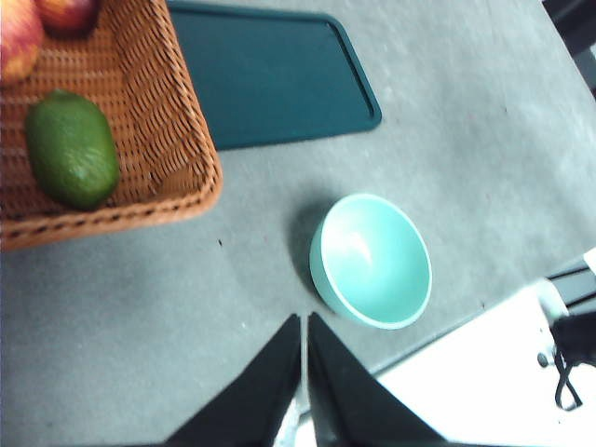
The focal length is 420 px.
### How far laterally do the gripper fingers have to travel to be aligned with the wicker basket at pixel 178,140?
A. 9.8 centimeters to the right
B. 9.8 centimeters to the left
B

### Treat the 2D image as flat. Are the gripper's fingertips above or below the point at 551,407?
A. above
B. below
A

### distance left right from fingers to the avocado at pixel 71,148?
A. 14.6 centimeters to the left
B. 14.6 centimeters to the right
A

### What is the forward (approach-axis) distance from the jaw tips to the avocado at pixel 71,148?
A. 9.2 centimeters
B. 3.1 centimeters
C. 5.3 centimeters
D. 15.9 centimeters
D

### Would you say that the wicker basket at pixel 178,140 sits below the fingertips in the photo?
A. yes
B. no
B

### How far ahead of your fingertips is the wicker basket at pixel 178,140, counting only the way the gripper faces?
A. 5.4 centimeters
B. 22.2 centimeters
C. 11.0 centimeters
B

